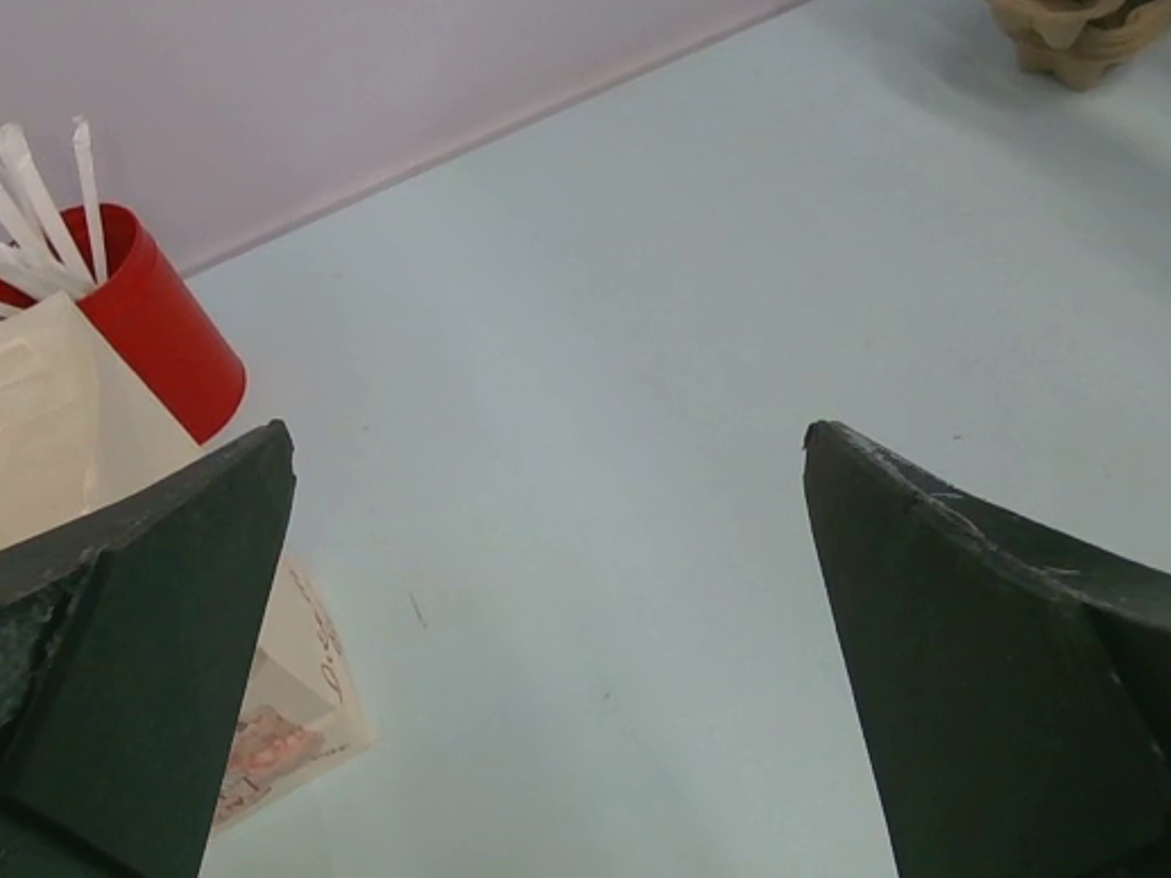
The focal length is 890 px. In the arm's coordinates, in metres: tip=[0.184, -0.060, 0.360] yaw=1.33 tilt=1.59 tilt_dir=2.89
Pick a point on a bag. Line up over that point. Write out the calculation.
Bag: at (30, 431)
Going straight down, the gripper lands at: (697, 861)
Error right in the picture: about -0.251 m
Error up in the picture: about 0.132 m
Picture right, in the arm's axes = (cos(yaw), sin(yaw)) = (cos(1.33), sin(1.33)) = (0.238, 0.971)
Picture up, in the arm's axes = (-sin(yaw), cos(yaw)) = (-0.971, 0.238)
Move = error right * picture right + error up * picture up = -0.251 * (0.238, 0.971) + 0.132 * (-0.971, 0.238) = (-0.188, -0.212) m
Target = tip + move = (0.184, -0.060) + (-0.188, -0.212) = (-0.004, -0.272) m
Distance to move = sqrt((-0.188)^2 + (-0.212)^2) = 0.283 m
Lined up before the move (within 0.02 m)? 0.283 >= 0.02, so no
